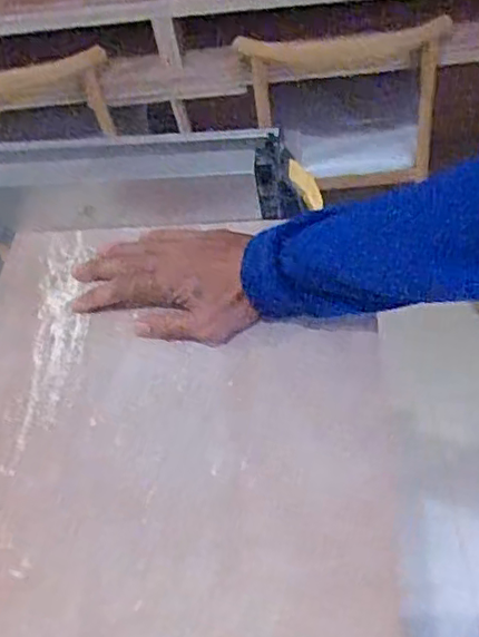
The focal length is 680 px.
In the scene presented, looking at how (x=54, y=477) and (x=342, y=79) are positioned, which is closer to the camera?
(x=54, y=477)

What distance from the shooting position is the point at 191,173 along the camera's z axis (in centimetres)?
60.9

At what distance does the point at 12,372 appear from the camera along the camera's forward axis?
58.2cm

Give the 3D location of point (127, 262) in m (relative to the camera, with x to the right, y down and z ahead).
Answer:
(-0.098, -0.050, 0.615)

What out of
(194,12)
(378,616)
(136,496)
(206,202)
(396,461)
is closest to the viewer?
(378,616)

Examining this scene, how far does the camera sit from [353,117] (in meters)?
1.333

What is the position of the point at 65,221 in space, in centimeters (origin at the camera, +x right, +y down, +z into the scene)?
(-16.3, -9.2, 65.9)

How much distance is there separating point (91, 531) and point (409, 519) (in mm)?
959

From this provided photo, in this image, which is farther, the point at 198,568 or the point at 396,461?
the point at 396,461

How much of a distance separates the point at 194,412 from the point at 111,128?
2.895 ft

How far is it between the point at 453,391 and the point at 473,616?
447 mm

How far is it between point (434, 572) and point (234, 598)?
0.933 m

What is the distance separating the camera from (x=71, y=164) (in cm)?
64.3

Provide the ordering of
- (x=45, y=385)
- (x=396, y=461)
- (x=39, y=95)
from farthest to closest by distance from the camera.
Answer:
1. (x=396, y=461)
2. (x=39, y=95)
3. (x=45, y=385)

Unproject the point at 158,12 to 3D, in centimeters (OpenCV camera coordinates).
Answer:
(-12.8, -49.3, 110.4)

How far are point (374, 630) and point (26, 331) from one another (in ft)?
1.224

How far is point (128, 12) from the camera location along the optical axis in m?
1.095

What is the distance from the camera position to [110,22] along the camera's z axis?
111.9cm

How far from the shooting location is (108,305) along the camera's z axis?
23.26 inches

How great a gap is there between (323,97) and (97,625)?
105.6 centimetres

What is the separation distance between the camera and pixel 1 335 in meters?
0.610

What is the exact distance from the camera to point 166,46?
3.821 ft

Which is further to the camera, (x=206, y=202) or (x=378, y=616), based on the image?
(x=206, y=202)
